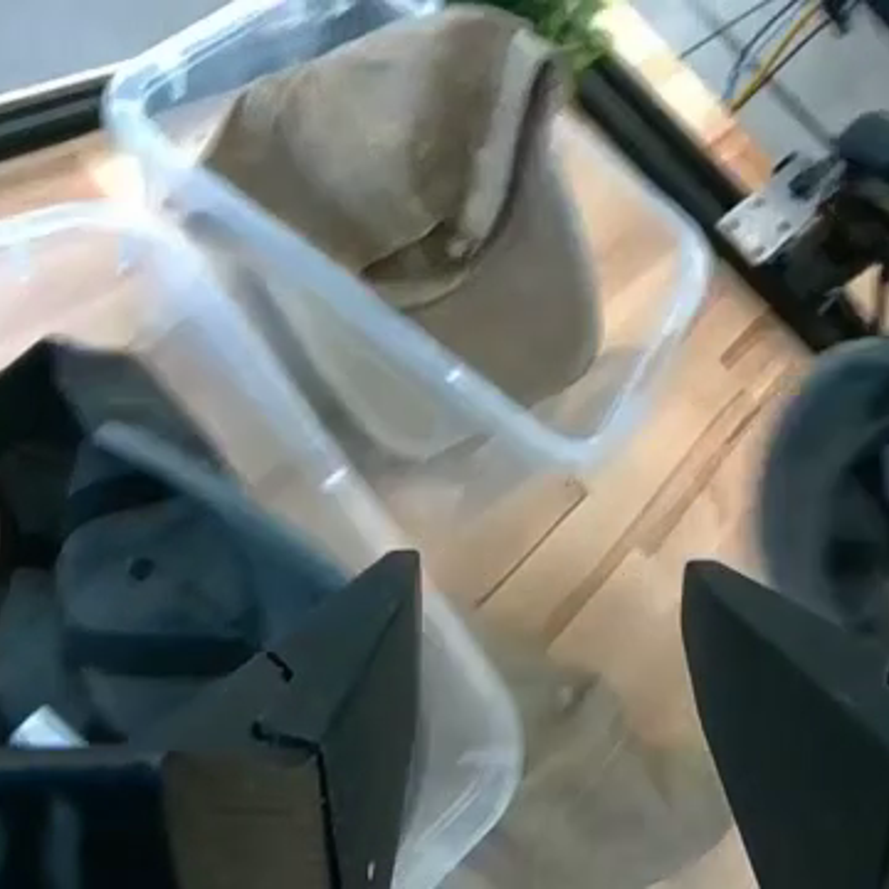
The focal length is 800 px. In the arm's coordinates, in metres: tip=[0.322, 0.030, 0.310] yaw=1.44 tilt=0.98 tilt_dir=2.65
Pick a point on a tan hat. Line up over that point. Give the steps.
Tan hat: pixel (381, 144)
Spot straight below the gripper: (180, 827)
Error right in the picture ≈ 0.013 m
Error up in the picture ≈ 0.289 m
Picture right, in the arm's axes = (cos(yaw), sin(yaw)) = (cos(1.44), sin(1.44)) = (0.130, 0.991)
Picture up, in the arm's axes = (-sin(yaw), cos(yaw)) = (-0.991, 0.130)
Move = error right * picture right + error up * picture up = 0.013 * (0.130, 0.991) + 0.289 * (-0.991, 0.130) = (-0.285, 0.050) m
Goal = tip + move = (0.322, 0.030) + (-0.285, 0.050) = (0.037, 0.080) m
Distance to move = sqrt((-0.285)^2 + 0.050^2) = 0.289 m
Lined up before moving (within 0.02 m)? 0.289 >= 0.02, so no
